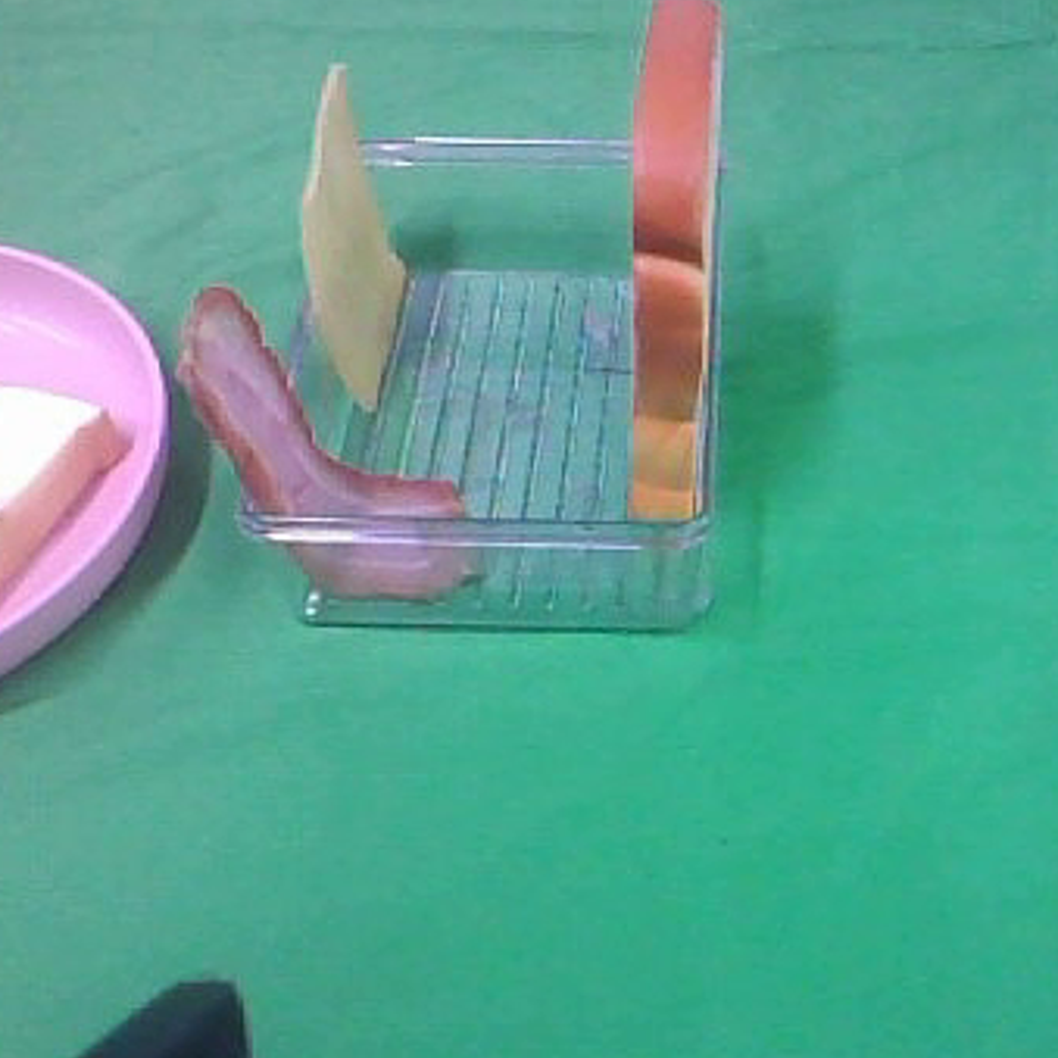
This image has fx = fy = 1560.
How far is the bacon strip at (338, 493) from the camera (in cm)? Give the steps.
Real size ≈ 9.9 cm
Edge pixels: (182, 356), (447, 588)
Size in the image = sqrt((447 - 182)^2 + (588 - 356)^2) = 352 px
Distance = focal length * real size / size in the image = 1560 * 9.9 / 352 = 43.9 cm
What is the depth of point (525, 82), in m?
0.662
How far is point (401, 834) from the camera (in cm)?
42.5
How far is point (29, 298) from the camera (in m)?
0.539
